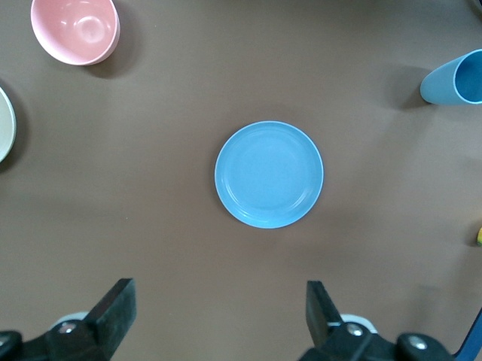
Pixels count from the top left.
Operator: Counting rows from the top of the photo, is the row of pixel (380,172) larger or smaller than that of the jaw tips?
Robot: smaller
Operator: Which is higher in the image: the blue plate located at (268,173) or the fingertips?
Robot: the blue plate located at (268,173)
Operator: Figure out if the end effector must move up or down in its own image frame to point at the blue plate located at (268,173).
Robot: up
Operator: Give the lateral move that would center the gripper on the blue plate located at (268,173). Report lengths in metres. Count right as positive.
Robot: +0.063
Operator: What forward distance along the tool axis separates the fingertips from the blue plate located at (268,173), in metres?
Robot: 0.391
